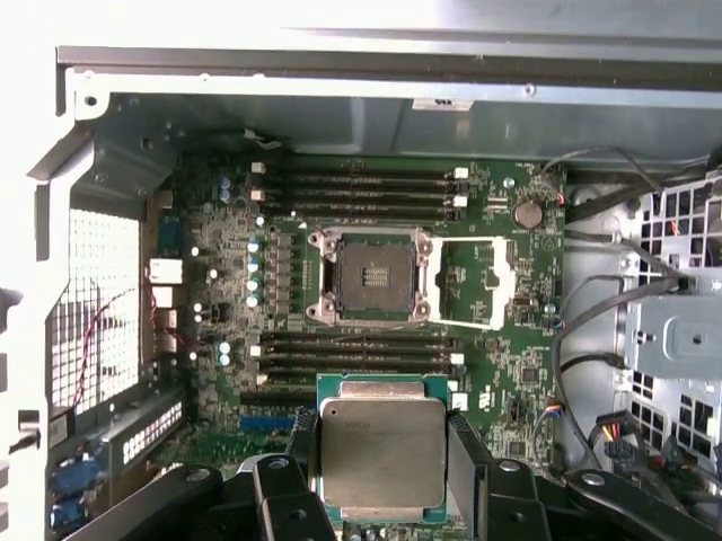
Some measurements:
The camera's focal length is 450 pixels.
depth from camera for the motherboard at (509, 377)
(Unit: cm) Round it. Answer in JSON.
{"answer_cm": 35}
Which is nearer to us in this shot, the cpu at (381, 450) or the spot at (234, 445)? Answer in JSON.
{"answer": "cpu at (381, 450)"}
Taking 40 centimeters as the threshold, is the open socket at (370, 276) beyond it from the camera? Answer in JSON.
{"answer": false}
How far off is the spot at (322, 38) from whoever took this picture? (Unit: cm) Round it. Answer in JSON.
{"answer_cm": 19}
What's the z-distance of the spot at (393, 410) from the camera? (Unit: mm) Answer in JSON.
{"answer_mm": 151}
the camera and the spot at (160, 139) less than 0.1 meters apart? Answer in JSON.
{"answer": false}
